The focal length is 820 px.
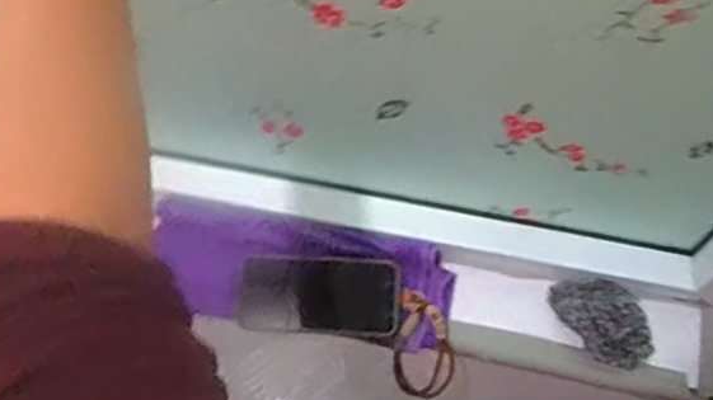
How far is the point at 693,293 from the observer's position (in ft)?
2.82

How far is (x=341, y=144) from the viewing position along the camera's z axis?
0.85 m

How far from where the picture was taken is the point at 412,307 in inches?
33.25

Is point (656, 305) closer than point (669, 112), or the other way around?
point (669, 112)

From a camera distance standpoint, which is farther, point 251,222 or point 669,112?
point 251,222

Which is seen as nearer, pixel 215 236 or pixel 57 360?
pixel 57 360

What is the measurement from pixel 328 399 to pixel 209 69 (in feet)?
2.54

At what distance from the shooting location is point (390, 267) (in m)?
0.84

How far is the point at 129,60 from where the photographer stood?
353 mm

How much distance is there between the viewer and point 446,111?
2.588 feet

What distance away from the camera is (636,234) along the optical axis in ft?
2.77

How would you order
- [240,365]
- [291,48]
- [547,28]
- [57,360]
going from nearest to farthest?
[57,360] → [547,28] → [291,48] → [240,365]

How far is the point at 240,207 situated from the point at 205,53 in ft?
0.54

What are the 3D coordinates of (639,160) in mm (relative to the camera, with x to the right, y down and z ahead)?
(255, -35, 738)

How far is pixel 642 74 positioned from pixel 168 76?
456mm

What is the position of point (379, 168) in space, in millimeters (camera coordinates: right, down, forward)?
(24, -33, 855)

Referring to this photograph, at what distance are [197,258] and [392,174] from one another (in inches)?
8.77

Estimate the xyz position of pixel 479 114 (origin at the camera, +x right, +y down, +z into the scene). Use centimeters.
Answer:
(11.7, -8.0, 77.5)

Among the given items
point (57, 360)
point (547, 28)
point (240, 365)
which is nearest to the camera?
point (57, 360)

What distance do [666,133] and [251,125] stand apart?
1.324 ft

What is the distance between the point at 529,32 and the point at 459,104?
110 millimetres

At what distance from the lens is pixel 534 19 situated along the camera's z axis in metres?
0.68

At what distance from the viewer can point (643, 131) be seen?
719 mm
